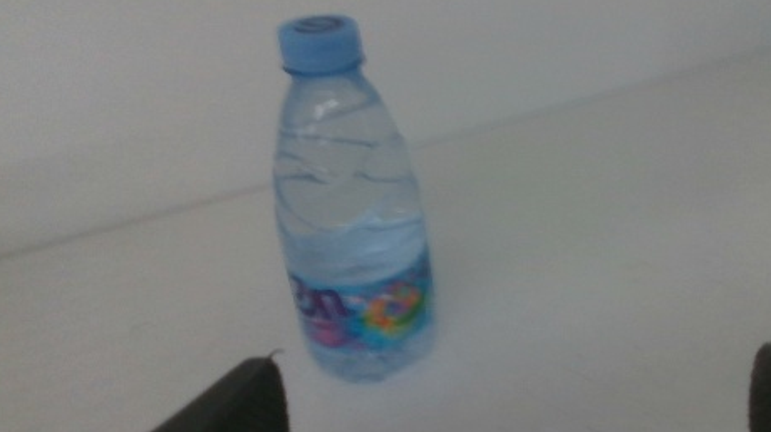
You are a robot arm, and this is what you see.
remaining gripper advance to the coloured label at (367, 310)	19.4 cm
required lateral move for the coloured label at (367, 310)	Left
